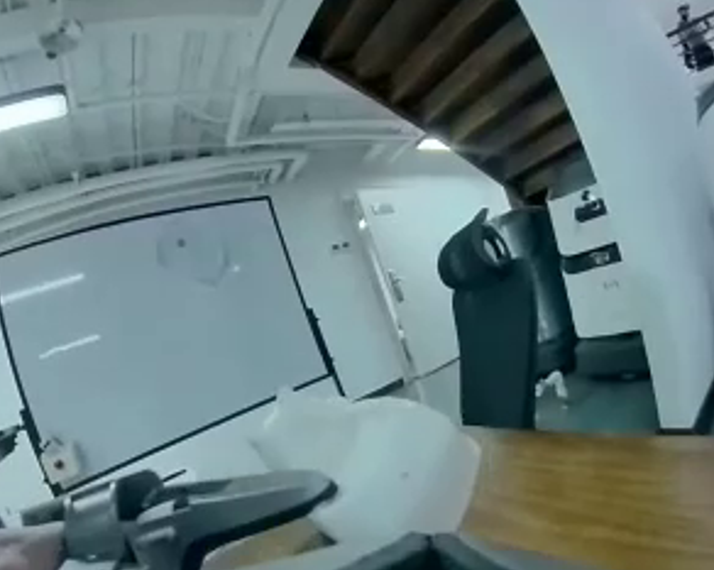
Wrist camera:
Please verify whether the lens is less than 0.72 m from the spot at pixel <624, 446>. Reply YES or NO.
=> YES
Let me know the depth of the spot at pixel <311, 272>. Answer in m. Leave out the unit.
=> 3.37
Find the real distance, not the image one, between the spot at pixel <624, 446> and the spot at pixel <365, 346>. Answer in m. Leave out the unit.
=> 3.09
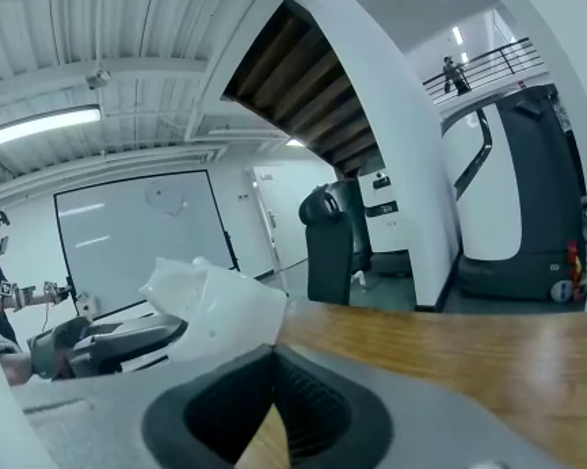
Please verify whether the lens is less than 6 m from the spot at pixel <285, 137>. Reply YES or NO.
=> YES
Let me know the depth of the spot at pixel <237, 300>. Answer in m. Leave out the unit.
=> 0.14
Find the real distance, not the image one, between the spot at pixel <372, 159> and the spot at pixel <347, 148>. Answer in m. Leave out the unit.
=> 1.17
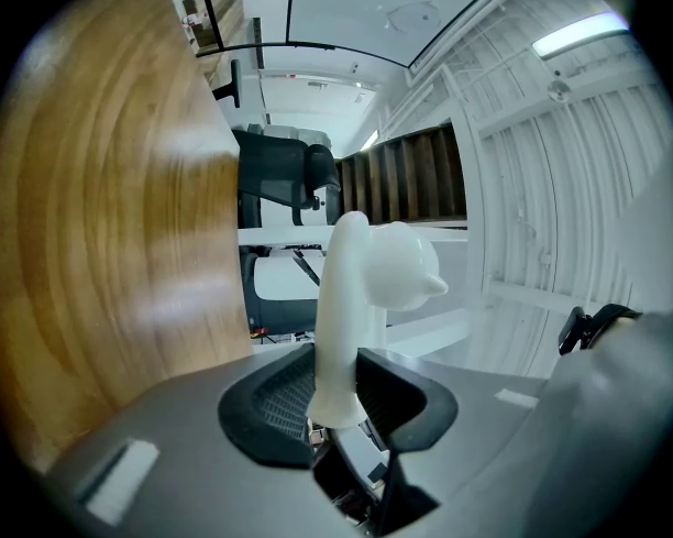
Please verify whether the lens is less than 3 m from the spot at pixel <390, 186>. Reply YES or NO.
=> YES
Let me know the depth of the spot at pixel <442, 327>. Answer in m. Leave out the unit.
=> 1.24
Find the real distance, not the image one, between the spot at pixel <256, 202> and the spot at pixel <305, 216>. Answer in m. Leave out the unit.
=> 0.52
